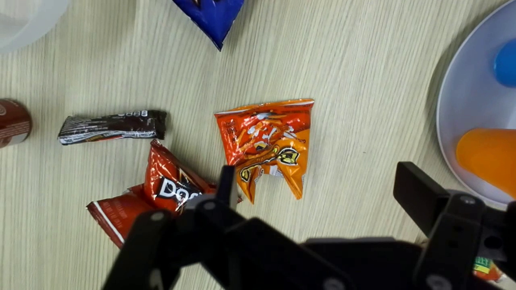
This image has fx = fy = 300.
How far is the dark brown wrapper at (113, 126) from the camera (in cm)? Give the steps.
Real size ≈ 11.9 cm
Endpoints: (60, 130), (165, 124)
Apparent size = √((165 − 60)² + (130 − 124)²) = 105 px
Depth = focal length × real size / apparent size = 300 × 11.9 / 105 = 34.0 cm
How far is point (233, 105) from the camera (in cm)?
37.0
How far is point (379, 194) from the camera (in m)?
0.396
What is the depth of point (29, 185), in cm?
38.5
